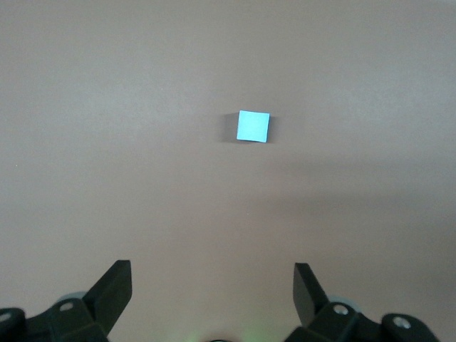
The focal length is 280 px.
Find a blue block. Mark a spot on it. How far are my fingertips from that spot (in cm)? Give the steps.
Where the fingertips would meet: at (212, 278), depth ≈ 16.4 cm
Blue block: at (252, 125), depth ≈ 57.2 cm
Ahead = object depth - fingertip depth = 57.2 - 16.4 = 40.8 cm
Right of the fingertips ≈ 5.6 cm
Down from the fingertips ≈ -16.4 cm
Distance = sqrt(ahead^2 + right^2 + down^2) = sqrt(40.8^2 + 5.6^2 + (-16.4)^2) = 44.3 cm
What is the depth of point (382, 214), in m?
0.666
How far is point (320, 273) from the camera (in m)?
0.688
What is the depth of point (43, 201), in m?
0.654
